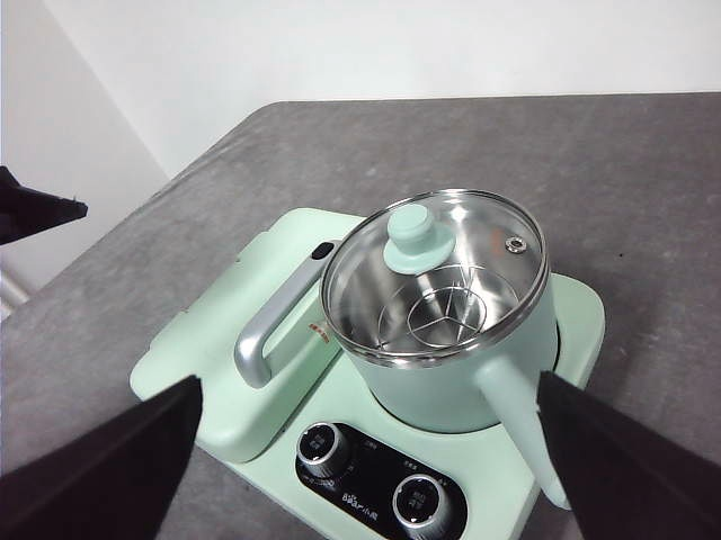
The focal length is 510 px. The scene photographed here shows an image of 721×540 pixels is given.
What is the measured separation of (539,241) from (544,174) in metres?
0.305

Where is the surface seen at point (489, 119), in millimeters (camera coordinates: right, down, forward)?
(173, -215, 736)

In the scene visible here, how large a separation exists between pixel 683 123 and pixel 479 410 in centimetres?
46.7

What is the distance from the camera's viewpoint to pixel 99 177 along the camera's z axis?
4.585 ft

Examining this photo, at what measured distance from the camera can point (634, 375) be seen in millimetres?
393

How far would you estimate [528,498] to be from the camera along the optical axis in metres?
0.308

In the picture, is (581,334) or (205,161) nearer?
(581,334)

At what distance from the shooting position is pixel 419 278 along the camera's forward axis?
0.359 metres

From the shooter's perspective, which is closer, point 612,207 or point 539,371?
point 539,371

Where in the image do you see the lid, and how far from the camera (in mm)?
(434, 271), 349 mm

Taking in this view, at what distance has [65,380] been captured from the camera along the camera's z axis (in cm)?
62.2

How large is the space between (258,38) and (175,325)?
69.3 cm

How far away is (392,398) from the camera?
0.347 metres

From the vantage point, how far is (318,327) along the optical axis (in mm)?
419

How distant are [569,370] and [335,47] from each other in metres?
0.729

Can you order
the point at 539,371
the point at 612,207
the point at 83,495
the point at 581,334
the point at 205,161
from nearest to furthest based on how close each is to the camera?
the point at 83,495
the point at 539,371
the point at 581,334
the point at 612,207
the point at 205,161

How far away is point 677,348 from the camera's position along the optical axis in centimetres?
39.7

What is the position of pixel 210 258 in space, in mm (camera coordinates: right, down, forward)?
(-224, -14, 715)
